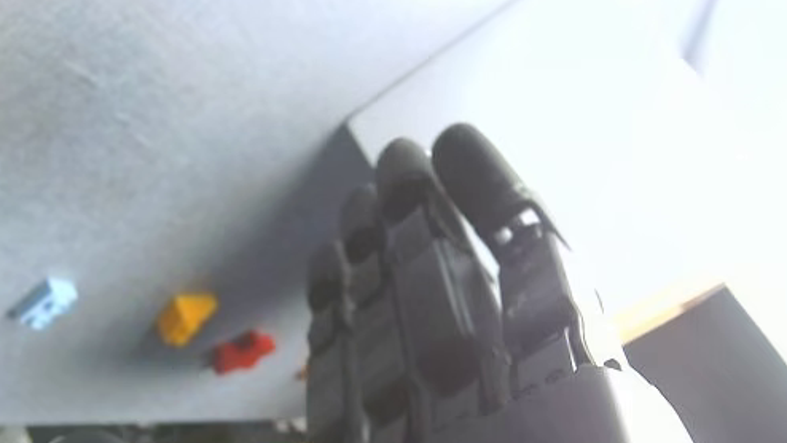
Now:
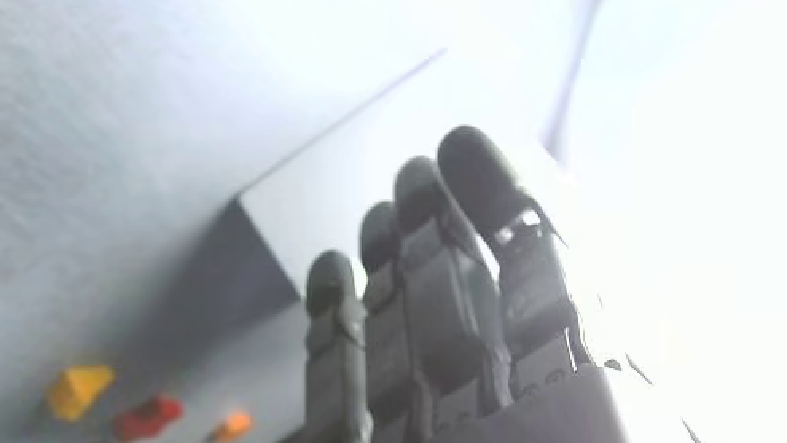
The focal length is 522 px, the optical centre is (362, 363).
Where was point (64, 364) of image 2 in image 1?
[174, 290]
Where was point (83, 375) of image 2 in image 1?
[190, 302]
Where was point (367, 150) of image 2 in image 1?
[487, 68]
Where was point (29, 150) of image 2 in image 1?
[155, 65]
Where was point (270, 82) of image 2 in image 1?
out of view
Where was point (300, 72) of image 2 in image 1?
out of view
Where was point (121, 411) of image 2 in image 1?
[221, 342]
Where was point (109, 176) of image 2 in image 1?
[226, 95]
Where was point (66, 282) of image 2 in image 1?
[180, 207]
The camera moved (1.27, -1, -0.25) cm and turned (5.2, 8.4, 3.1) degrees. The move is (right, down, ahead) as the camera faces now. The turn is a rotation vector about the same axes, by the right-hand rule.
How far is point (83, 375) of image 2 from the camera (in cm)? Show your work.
Match in image 1: (190, 302)
Lens distortion: small
Corrected for the turn = (190, 302) rotated by (-5.2, -8.4, -3.1) degrees = (100, 359)
Parallax in x = 100 - 83 = 17 px
Pixels from centre = 100 - 362 = -262 px
Depth = (focal length * move right - pixels from centre * move ahead) / parallax = (522 * 1.27 - (-262) * (-0.25)) / 17 = (662.94 - 65.5) / 17 = 597.44 / 17 = 35.1 cm
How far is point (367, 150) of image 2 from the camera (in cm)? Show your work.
Match in image 1: (487, 68)
Lens distortion: small
Corrected for the turn = (487, 68) rotated by (-5.2, -8.4, -3.1) degrees = (391, 129)
Parallax in x = 391 - 367 = 24 px
Pixels from centre = 391 - 362 = 29 px
Depth = (focal length * move right - pixels from centre * move ahead) / parallax = (522 * 1.27 - 29 * (-0.25)) / 24 = (662.94 - (-7.25)) / 24 = 670.19 / 24 = 27.9 cm
